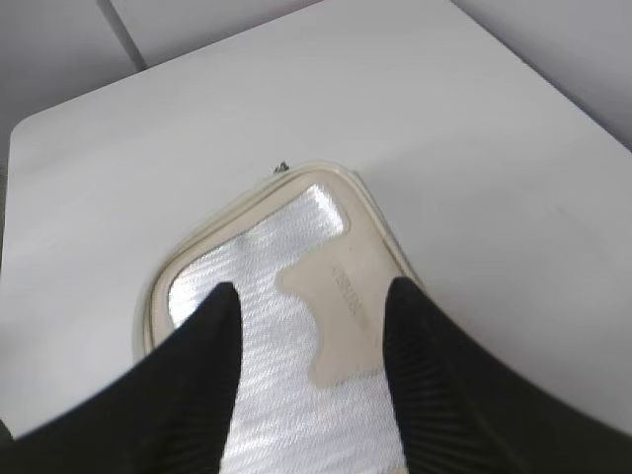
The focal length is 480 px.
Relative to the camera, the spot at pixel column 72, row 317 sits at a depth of 47.1 cm.
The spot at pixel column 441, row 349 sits 8.5 cm from the camera.
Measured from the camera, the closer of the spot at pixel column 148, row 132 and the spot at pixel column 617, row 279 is the spot at pixel column 617, row 279.
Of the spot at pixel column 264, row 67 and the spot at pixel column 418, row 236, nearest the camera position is the spot at pixel column 418, row 236.
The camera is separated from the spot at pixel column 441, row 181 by 45.3 cm.
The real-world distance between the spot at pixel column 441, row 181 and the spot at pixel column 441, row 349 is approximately 38.4 cm.
